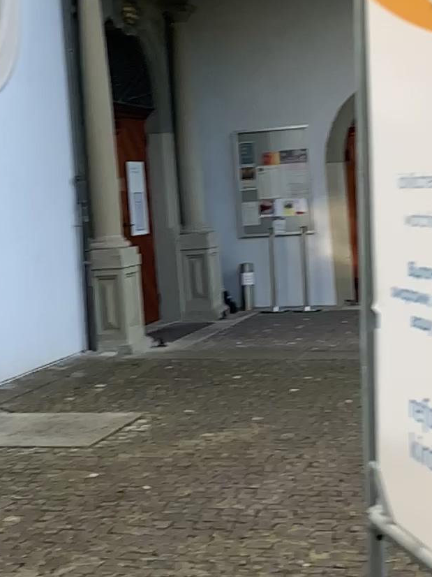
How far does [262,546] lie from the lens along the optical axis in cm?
448

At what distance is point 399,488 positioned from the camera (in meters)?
1.08

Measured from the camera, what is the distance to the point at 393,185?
1.04 meters

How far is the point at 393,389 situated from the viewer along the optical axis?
1082mm

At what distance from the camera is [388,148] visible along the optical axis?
1.05 meters
